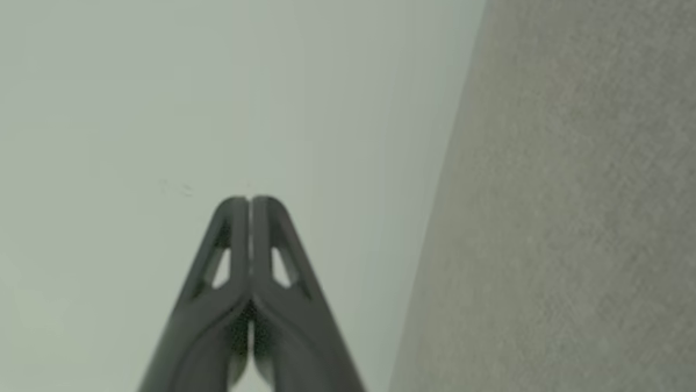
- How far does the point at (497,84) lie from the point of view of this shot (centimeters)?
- ~34.7 cm
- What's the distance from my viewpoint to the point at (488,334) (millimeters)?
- ~352 mm
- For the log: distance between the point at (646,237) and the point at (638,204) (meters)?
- ~0.013 m
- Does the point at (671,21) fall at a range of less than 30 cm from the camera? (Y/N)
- Y
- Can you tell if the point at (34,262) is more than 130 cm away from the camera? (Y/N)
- N
